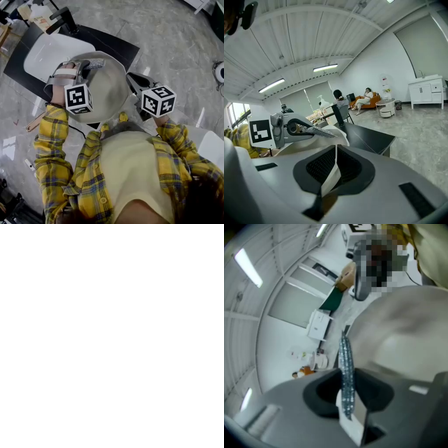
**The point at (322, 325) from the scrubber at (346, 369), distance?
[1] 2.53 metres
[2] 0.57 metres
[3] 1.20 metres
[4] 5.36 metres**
[1] 2.53 metres

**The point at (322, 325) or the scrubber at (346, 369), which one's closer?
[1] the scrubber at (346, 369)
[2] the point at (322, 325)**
[1] the scrubber at (346, 369)

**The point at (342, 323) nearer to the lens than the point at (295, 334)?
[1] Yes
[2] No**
[1] Yes

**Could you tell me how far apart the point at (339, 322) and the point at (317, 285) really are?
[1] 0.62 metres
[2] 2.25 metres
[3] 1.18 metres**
[2] 2.25 metres

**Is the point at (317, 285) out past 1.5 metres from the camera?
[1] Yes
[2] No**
[1] Yes

